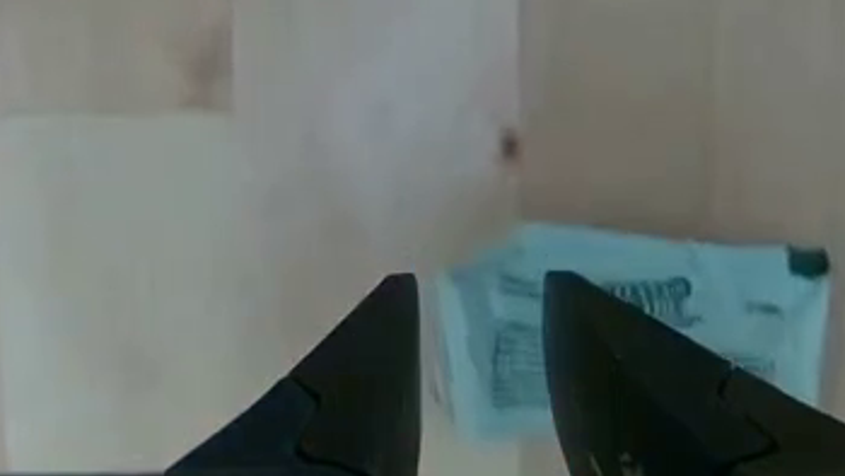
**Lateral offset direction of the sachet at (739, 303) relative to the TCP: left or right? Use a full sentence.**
From the hand's current position, the sachet at (739, 303) is to the right.

